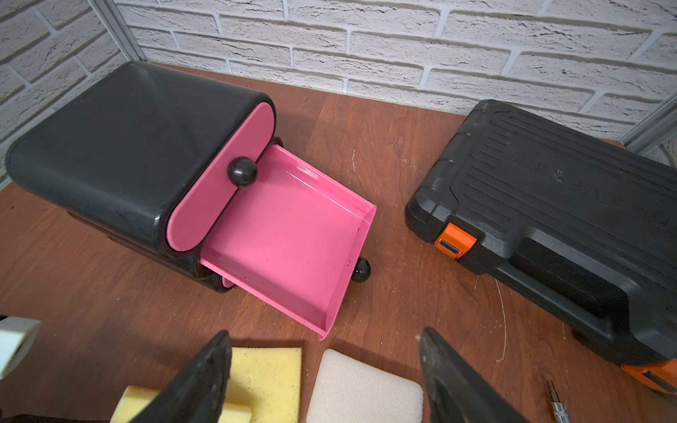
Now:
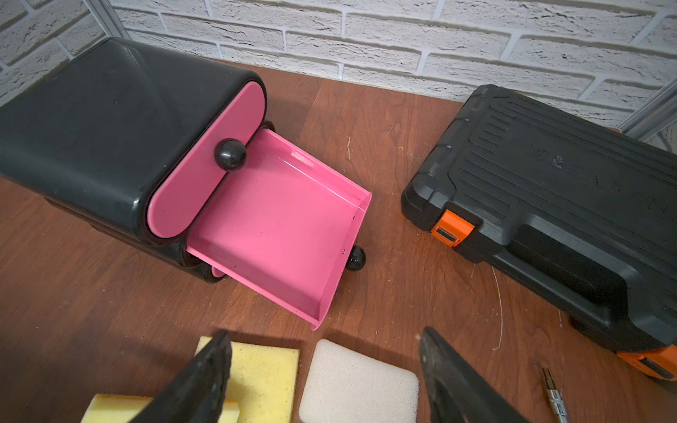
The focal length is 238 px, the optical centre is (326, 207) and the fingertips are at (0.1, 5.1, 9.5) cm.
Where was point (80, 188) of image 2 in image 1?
[105, 205]
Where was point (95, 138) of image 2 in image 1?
[118, 158]
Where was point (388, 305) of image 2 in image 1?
[393, 316]
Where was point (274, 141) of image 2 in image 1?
[282, 155]
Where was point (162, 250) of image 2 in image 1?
[177, 262]
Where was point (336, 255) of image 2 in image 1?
[341, 266]
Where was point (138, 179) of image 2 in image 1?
[159, 197]
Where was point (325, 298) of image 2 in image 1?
[331, 308]
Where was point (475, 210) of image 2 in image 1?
[477, 224]
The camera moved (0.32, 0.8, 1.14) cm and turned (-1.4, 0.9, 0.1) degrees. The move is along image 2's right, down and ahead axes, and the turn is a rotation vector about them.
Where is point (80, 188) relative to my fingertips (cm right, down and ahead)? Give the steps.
Same point in image 1: (105, 205)
Lens distortion: small
With the camera's turn undone = (105, 205) rotated by (1.4, -0.9, -0.1) degrees = (98, 200)
Parallax in x = 98 − 80 = 18 px
Pixels from centre = 98 − 326 = -228 px
Depth = (focal length × move right − pixels from centre × move ahead) ÷ parallax = (238 × 0.32 − (-228) × 1.14) ÷ 18 = (76.16 − (-259.92)) ÷ 18 = 336.08 ÷ 18 = 18.7 cm
Right of the camera = (x − centre x) × depth ÷ focal length = (80 − 326) × 18.7 ÷ 238 = -19.3 cm
Down from the camera = (y − centre y) × depth ÷ focal length = (188 − 207) × 18.7 ÷ 238 = -1.5 cm
From the fingertips = (right, down, depth) − fingertips = (-19.3, -1.5, 18.7) − (0.1, 5.1, 9.5) = (-19.4, -6.6, 9.2) cm
Between the fingers? no
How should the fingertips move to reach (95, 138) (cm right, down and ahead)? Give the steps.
Same point in image 1: (118, 158)
Lens distortion: small, but non-square pixels can throw off triangulation
Depth by eye ≈ 19.8 cm
Right of the camera ≈ -19.3 cm
Down from the camera ≈ -5.4 cm
From the fingertips = (right, down, depth) − fingertips = (-19.3, -5.4, 19.8) − (0.1, 5.1, 9.5) = (-19.4, -10.5, 10.3) cm
Between the fingers? no
